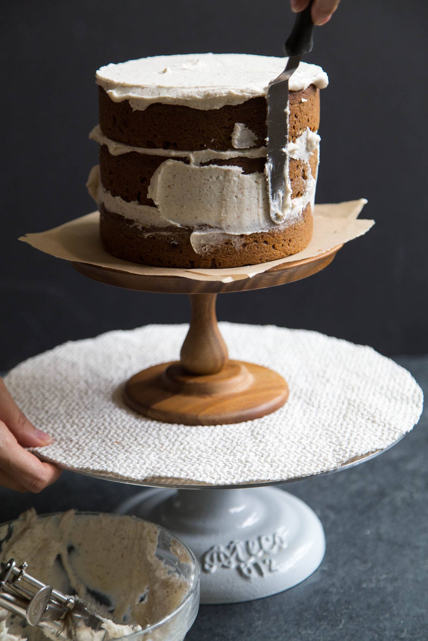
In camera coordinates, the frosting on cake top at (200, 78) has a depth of 29.8 inches.
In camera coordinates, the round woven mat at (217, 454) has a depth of 31.5 inches.
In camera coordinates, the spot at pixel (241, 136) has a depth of 29.2 inches.
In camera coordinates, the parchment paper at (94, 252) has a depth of 32.4 inches.
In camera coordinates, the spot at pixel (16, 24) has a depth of 43.1 inches.
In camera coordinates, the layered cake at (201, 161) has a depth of 29.3 inches.
